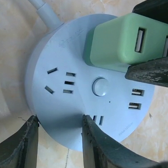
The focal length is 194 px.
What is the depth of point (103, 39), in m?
0.113
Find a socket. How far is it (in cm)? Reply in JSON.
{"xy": [68, 104], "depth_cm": 14.3}
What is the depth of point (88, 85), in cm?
14.7
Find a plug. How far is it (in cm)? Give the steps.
Pixel: (117, 43)
Edge pixels: (124, 15), (140, 62)
Size in the image = sqrt((140 - 124)^2 + (62 - 15)^2) = 50 px
Real size ≈ 2.4 cm
Depth = focal length * real size / size in the image = 194 * 2.4 / 50 = 9.3 cm
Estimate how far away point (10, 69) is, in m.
0.155
